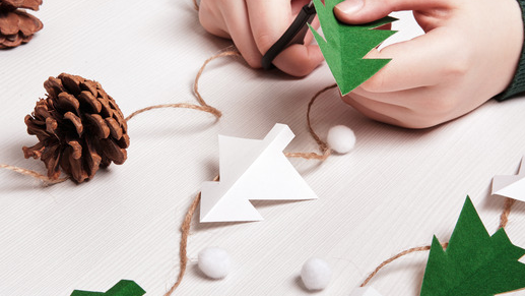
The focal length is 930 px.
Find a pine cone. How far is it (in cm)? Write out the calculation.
Location: (76, 128)
Opposite edges: (51, 77), (96, 170)
Apparent span = √((96 − 51)² + (170 − 77)²) = 103 px
True span ≈ 6.9 cm
Distance from the camera = focal length × true span ÷ apparent span = 930 × 6.9 ÷ 103 = 62.3 cm
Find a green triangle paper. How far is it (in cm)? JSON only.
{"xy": [346, 39], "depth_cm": 63.5}
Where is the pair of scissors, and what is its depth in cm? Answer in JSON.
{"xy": [306, 9], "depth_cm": 68.2}
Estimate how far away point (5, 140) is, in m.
0.668
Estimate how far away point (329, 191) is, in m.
0.646
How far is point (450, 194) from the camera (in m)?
0.648
